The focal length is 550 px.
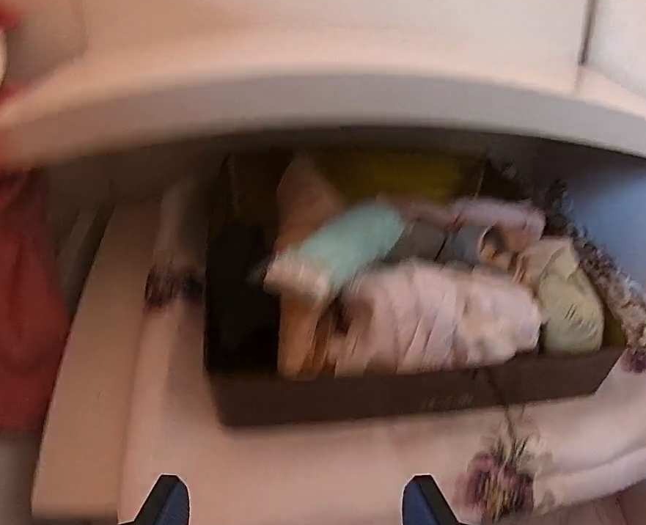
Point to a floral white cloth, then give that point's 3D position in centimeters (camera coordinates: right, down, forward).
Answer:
(560, 459), at (15.3, 11.7, 28.6)

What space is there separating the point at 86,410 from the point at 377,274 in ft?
0.697

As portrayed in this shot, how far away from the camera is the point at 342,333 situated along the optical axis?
30.0 cm

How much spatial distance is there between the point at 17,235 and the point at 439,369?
0.292 metres

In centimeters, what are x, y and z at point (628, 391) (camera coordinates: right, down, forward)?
(22.9, 8.3, 32.8)

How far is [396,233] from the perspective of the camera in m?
0.347

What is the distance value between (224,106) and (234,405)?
166 mm

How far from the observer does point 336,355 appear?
294mm

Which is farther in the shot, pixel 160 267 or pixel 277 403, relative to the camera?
pixel 160 267

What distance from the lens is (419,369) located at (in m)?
0.286

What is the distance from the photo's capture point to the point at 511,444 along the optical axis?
0.292 metres

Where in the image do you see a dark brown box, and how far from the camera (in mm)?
(407, 397), 295 mm

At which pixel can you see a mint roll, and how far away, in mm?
[351, 238], 312 mm

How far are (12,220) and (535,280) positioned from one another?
36.3 cm

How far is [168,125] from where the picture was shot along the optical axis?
0.268 metres

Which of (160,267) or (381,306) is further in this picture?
(160,267)

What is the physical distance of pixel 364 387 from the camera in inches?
11.25

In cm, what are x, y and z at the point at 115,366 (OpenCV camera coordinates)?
(-14.9, 7.0, 34.5)

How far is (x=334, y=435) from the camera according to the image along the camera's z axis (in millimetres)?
292

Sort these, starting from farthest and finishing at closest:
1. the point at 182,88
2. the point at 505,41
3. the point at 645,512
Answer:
the point at 505,41, the point at 645,512, the point at 182,88
